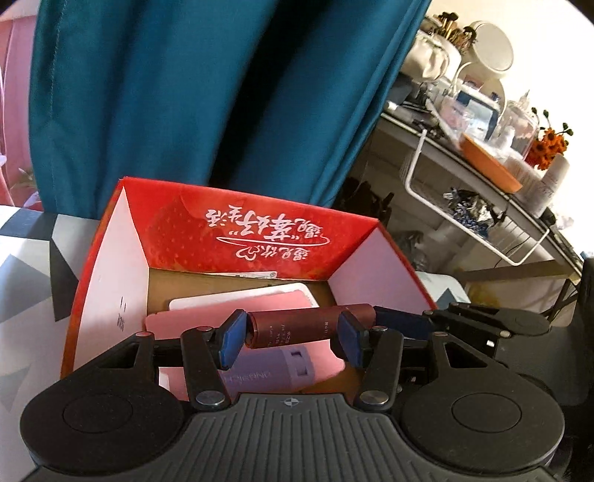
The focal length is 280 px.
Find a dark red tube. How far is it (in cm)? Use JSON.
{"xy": [279, 327], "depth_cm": 15.5}
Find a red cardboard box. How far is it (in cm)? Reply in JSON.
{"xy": [162, 235], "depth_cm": 27.1}
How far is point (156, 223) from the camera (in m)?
0.26
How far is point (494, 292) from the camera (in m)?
1.08
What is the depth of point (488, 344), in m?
0.14
